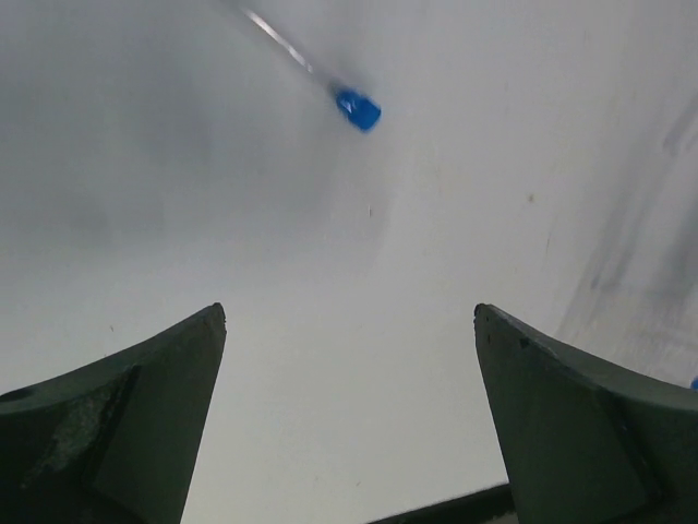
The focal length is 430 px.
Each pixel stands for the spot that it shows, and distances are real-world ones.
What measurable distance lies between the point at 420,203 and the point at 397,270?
3.7 centimetres

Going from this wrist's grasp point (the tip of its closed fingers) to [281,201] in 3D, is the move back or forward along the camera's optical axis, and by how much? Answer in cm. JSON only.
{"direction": "forward", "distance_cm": 3.8}

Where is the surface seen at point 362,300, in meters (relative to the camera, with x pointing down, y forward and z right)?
(0.019, 0.227, 0.005)

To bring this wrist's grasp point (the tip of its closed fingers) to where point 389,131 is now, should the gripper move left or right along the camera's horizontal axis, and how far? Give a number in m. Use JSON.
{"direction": "right", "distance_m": 0.019}

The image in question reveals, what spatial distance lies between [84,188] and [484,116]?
0.593ft

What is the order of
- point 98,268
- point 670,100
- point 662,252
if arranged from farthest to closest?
1. point 662,252
2. point 670,100
3. point 98,268

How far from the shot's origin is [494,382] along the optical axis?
0.127 meters

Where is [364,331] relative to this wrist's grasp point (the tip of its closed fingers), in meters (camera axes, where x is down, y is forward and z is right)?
(0.019, 0.086, 0.009)

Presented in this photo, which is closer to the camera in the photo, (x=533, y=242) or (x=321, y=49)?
(x=321, y=49)

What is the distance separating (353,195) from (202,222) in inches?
2.72

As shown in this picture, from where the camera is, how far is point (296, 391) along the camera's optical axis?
0.764ft

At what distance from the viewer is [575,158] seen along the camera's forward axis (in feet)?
0.818

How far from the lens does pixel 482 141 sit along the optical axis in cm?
21.8

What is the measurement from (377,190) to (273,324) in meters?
0.083

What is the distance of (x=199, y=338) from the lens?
0.125m

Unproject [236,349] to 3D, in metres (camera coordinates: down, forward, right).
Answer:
(0.041, 0.207, -0.057)

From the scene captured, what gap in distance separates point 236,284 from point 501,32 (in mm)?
171

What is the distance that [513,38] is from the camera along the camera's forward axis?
20.2 centimetres

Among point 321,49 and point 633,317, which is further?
point 633,317

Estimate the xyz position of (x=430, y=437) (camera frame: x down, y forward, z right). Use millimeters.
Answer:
(120, 298, 54)

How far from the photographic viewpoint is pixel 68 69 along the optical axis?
0.140m

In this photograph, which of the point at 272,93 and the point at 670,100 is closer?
the point at 272,93

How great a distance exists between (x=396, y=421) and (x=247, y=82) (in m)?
0.217

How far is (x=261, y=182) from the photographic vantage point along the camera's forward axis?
18.1 cm

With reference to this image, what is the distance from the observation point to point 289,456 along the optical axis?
25.1 cm

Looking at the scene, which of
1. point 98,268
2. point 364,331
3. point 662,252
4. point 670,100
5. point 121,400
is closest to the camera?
point 121,400

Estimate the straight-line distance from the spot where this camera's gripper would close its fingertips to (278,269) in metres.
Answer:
0.062
